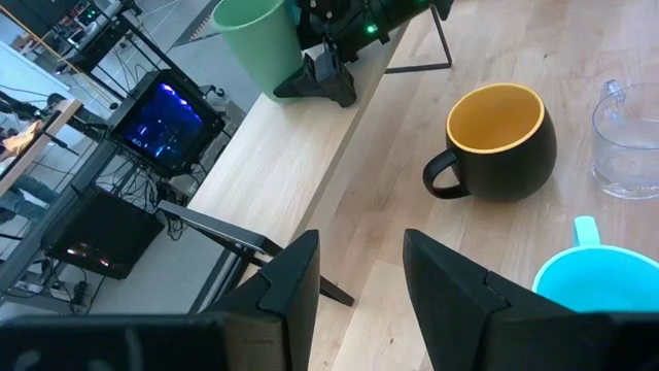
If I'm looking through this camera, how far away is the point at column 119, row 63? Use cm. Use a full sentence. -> The distance between the lens and the point at column 119, row 63 is 278 cm.
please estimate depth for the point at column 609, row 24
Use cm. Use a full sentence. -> The photo places the point at column 609, row 24 at a depth of 44 cm.
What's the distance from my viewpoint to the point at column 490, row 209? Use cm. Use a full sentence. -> The point at column 490, row 209 is at a depth of 38 cm.
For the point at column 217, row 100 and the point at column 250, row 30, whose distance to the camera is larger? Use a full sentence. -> Of the point at column 217, row 100 and the point at column 250, row 30, the camera is farther from the point at column 217, row 100.
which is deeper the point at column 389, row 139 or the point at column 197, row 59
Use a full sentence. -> Measured from the camera, the farther of the point at column 389, row 139 and the point at column 197, row 59 is the point at column 197, row 59.
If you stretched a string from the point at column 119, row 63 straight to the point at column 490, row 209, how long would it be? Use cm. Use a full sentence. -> The segment joining the point at column 119, row 63 and the point at column 490, row 209 has a length of 329 cm.
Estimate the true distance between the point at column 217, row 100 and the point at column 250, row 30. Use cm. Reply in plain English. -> Straight-line distance, the point at column 217, row 100 to the point at column 250, row 30: 272 cm.
